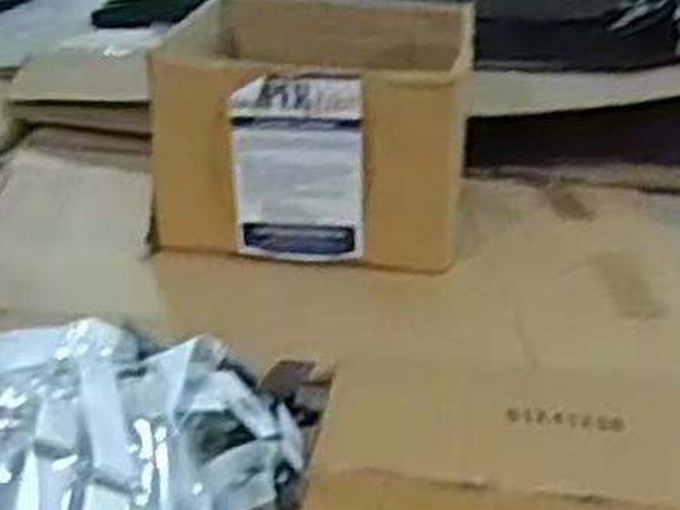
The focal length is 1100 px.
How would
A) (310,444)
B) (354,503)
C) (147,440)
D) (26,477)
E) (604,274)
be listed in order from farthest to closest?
(604,274), (310,444), (354,503), (147,440), (26,477)

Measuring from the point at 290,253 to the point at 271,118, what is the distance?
158 millimetres

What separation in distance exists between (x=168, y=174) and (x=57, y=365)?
52.8 centimetres

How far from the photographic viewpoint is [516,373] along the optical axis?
1018 mm

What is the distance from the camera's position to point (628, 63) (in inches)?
74.21

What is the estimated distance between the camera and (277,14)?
1466 mm

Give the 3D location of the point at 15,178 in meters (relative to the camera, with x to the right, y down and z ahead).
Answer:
(-0.425, -0.100, 1.429)

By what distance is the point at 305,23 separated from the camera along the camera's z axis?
1.467 metres

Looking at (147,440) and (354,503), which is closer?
(147,440)

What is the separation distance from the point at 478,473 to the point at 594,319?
366 millimetres

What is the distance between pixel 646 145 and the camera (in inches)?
71.03

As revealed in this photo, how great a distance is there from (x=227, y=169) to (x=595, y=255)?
1.519 ft

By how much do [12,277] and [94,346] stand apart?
1.562 ft

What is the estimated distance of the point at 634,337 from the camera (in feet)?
3.662

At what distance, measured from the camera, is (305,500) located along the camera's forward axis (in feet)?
2.623

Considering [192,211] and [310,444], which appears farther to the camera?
[192,211]

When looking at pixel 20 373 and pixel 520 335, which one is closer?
pixel 20 373

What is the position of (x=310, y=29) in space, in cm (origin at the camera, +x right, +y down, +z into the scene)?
(-4.0, -30.3, 146.9)

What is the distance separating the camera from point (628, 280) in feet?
4.171

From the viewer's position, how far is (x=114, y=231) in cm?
129.2

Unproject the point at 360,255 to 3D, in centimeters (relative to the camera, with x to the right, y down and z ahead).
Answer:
(2.3, 0.0, 121.7)

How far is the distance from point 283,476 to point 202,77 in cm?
50.7

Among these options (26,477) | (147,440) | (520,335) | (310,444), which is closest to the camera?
(26,477)
